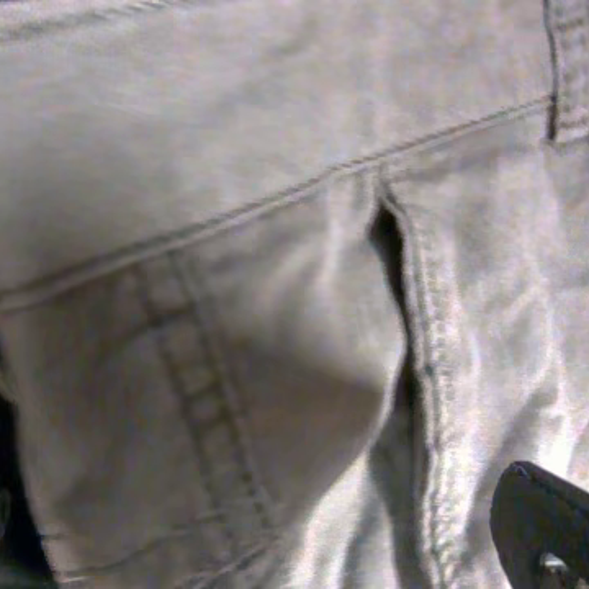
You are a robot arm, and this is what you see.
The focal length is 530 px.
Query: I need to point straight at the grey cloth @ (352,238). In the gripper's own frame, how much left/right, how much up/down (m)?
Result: right by 0.021 meters, up by 0.038 meters
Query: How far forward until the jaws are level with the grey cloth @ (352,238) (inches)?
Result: 1.1 inches
